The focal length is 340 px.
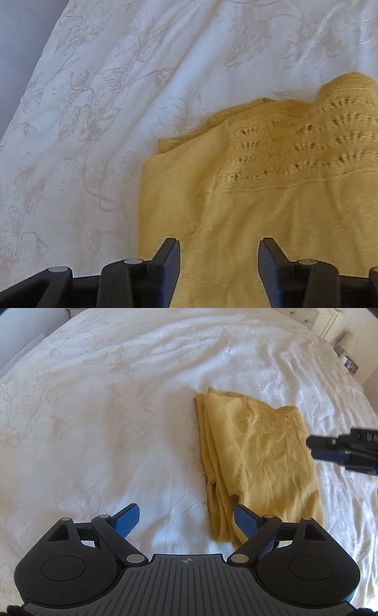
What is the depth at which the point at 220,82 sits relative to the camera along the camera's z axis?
298mm

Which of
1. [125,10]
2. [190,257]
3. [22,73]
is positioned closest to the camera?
[190,257]

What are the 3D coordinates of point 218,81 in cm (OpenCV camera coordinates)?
(2.6, -6.4, 29.9)

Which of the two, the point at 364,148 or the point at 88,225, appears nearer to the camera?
the point at 364,148

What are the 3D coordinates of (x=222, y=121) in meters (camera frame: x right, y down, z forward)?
(0.026, -0.025, 0.267)

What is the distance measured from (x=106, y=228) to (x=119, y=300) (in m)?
0.249

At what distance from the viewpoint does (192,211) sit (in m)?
0.254

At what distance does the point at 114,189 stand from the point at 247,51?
18.1cm

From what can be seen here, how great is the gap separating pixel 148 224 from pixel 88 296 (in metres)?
0.184

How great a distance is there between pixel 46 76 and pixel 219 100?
441mm

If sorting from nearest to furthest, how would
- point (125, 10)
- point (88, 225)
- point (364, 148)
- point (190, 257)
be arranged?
point (364, 148), point (190, 257), point (88, 225), point (125, 10)

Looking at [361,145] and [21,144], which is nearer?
[361,145]

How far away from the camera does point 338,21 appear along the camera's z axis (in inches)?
9.50

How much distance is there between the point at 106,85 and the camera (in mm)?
434

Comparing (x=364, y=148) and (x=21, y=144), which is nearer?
(x=364, y=148)

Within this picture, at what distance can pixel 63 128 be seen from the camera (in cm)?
46.3

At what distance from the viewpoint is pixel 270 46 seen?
0.908ft

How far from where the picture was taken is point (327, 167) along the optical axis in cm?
19.6

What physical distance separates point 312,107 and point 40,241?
34.0 cm

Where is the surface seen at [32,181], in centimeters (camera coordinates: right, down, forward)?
(-22.7, 3.7, 45.5)

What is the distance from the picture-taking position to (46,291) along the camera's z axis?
7.8cm

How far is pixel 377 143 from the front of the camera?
0.586 ft
